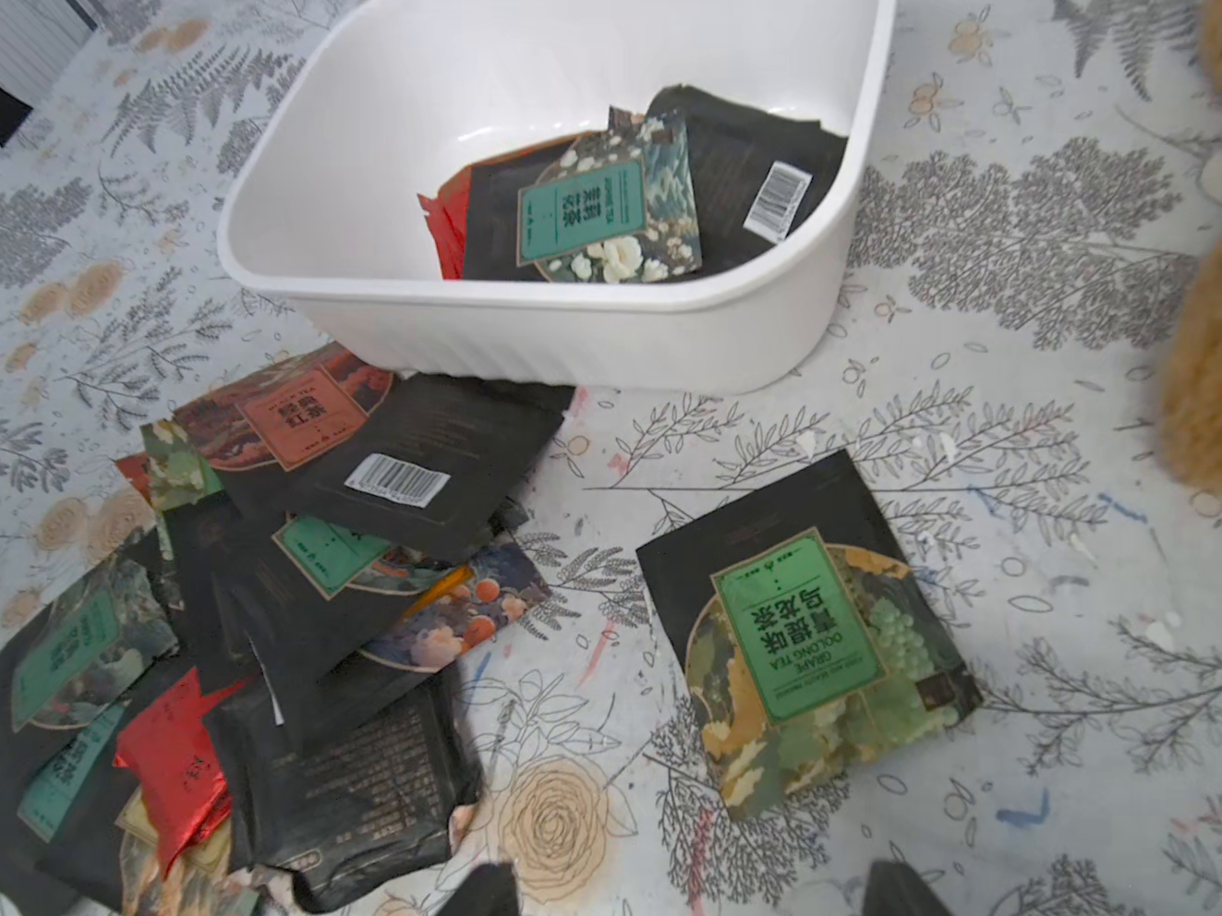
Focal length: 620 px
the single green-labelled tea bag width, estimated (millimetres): 76
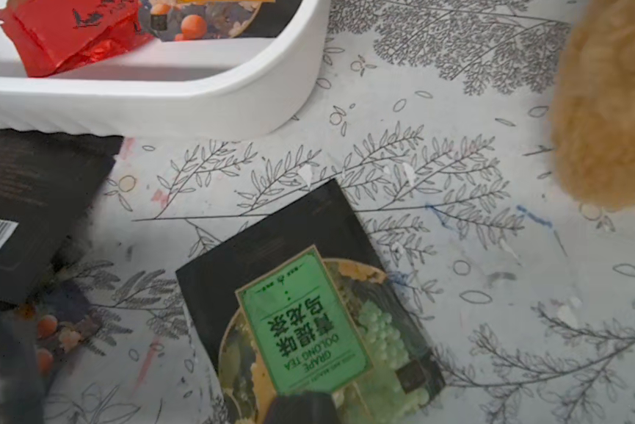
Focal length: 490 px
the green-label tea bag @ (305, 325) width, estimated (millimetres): 37
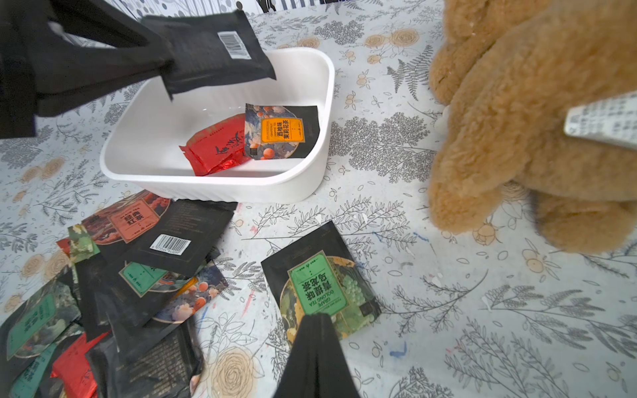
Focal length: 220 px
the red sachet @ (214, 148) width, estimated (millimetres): 67
